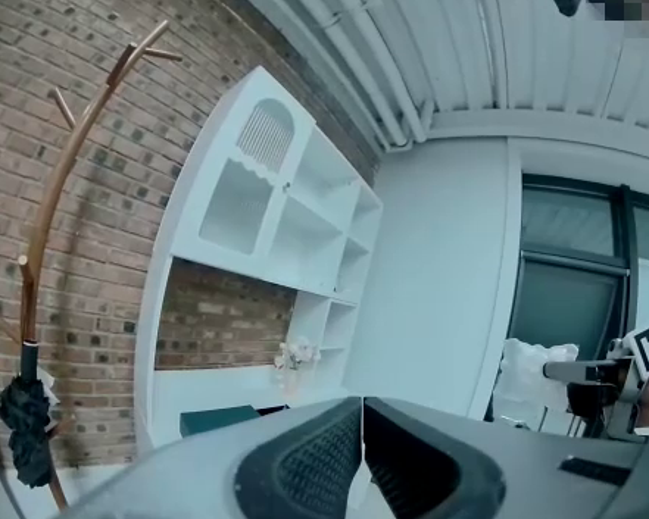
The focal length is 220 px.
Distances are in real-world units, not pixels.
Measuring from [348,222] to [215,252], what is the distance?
67.8 cm

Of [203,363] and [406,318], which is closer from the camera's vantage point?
[203,363]

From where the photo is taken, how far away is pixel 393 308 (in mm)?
1422

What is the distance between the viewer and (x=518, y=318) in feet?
3.756

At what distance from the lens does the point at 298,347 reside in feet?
3.046

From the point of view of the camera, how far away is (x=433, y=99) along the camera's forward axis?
1.494m

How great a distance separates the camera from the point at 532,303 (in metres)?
1.117

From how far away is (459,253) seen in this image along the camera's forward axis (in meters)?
1.278

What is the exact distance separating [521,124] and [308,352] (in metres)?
2.070

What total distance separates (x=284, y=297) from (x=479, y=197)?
1.446 meters

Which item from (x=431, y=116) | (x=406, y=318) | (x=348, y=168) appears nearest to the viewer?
(x=348, y=168)

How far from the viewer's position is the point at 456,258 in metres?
1.281

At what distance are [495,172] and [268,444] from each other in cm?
187.7

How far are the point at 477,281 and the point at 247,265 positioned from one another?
1270 millimetres

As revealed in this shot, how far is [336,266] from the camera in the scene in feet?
3.538

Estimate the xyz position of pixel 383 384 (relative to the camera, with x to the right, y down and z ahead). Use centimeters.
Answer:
(37.6, 83.0, 128.9)

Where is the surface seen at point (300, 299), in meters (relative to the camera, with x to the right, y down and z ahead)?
(-0.127, 0.208, 1.168)

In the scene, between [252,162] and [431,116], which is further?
[431,116]

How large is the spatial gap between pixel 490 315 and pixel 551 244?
2.642 ft

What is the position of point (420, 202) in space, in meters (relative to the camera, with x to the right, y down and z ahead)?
(0.702, -0.447, 1.561)

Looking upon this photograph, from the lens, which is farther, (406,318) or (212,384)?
(406,318)

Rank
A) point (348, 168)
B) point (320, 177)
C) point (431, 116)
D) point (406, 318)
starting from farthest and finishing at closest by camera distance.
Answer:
point (431, 116)
point (406, 318)
point (320, 177)
point (348, 168)

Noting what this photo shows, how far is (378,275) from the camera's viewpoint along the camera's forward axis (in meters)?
1.568
